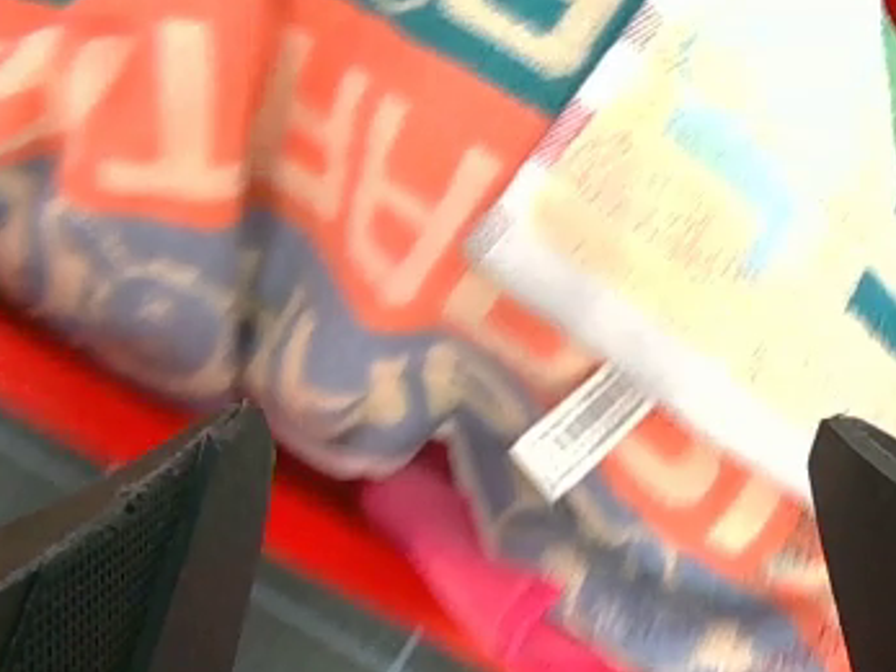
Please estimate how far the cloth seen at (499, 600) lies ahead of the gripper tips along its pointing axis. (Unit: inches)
The cloth seen at (499, 600): 0.7 inches.
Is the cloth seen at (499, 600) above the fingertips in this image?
No.
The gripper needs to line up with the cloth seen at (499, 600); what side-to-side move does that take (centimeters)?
Something like 1.1 centimeters to the left.
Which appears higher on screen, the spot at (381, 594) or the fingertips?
The fingertips are higher in the photo.
